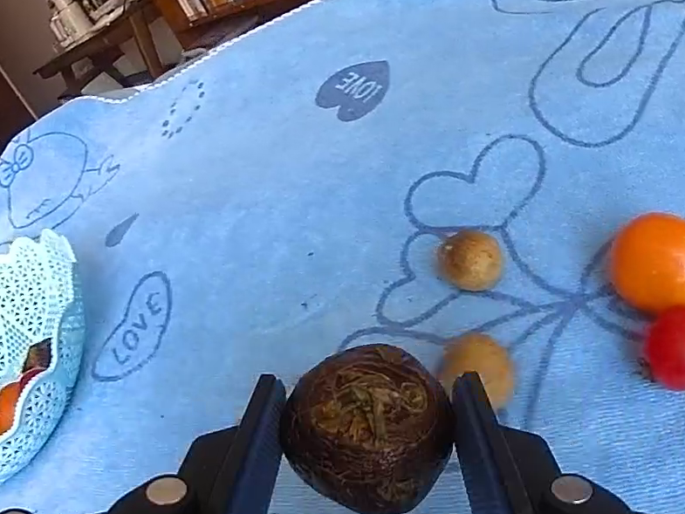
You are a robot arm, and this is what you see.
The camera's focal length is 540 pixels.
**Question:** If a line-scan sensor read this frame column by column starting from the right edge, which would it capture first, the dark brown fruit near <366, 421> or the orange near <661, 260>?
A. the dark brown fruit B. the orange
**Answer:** B

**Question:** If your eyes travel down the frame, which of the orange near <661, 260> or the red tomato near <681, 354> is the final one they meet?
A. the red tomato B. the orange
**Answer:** A

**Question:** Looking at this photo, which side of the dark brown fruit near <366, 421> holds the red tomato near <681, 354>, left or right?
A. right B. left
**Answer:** A

